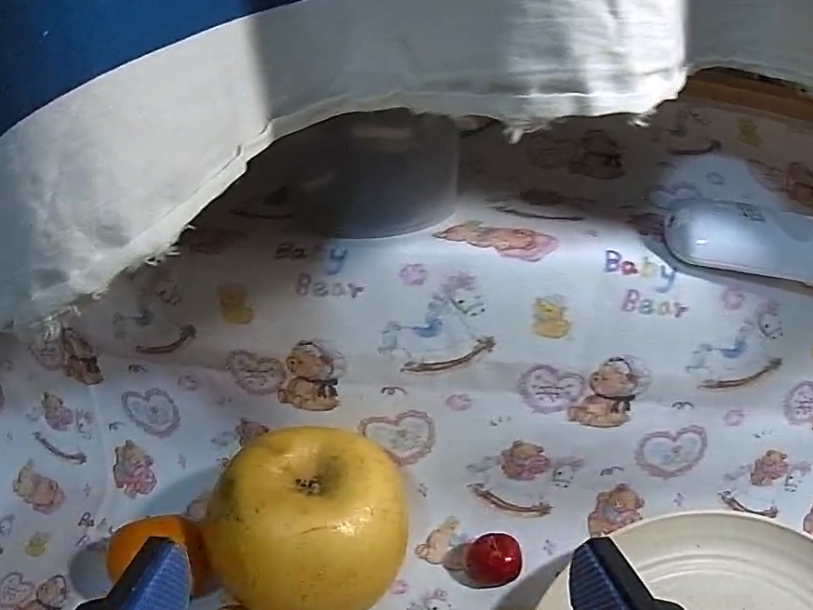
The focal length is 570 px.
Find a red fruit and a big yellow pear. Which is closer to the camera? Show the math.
Red fruit: at (491, 561), depth: about 24.9 cm
Big yellow pear: at (305, 519), depth: about 20.8 cm
Depths: 20.8 < 24.9
Answer: big yellow pear
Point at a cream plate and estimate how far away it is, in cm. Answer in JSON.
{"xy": [760, 586], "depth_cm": 22.1}
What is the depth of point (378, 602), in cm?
25.1
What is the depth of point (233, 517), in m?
0.212
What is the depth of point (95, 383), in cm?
28.4
